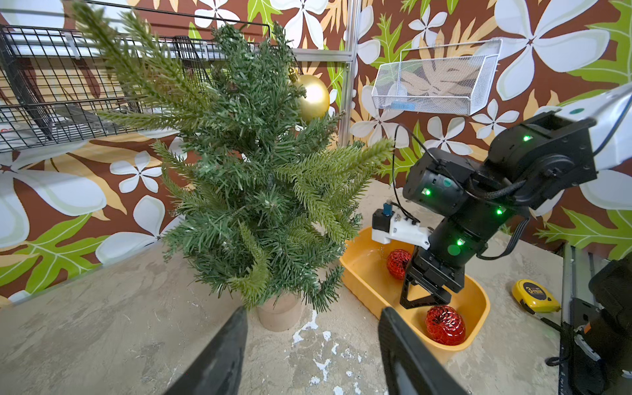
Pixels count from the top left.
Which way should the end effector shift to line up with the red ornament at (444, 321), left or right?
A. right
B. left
A. right
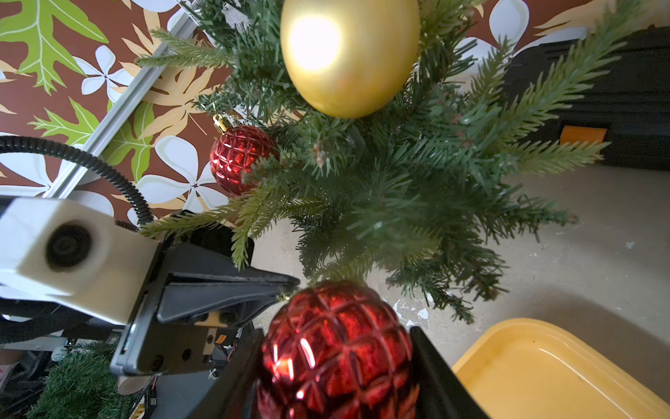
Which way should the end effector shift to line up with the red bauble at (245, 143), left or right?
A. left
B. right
A. left
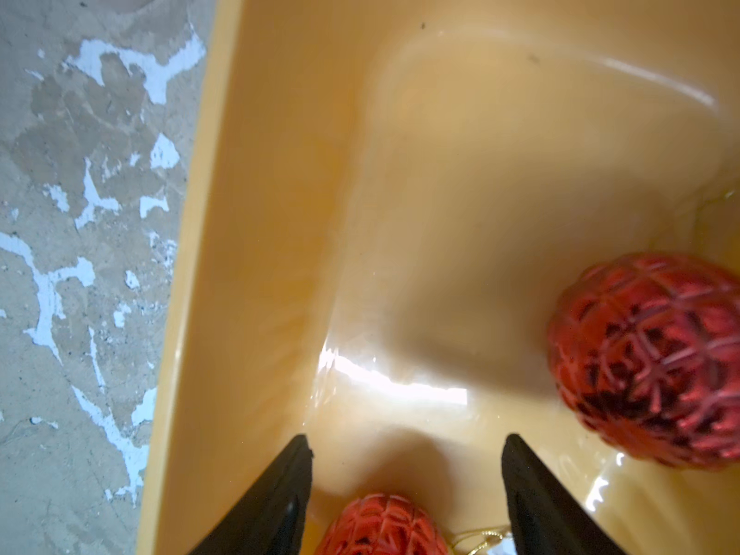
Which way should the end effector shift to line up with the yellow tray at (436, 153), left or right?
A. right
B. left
A. right
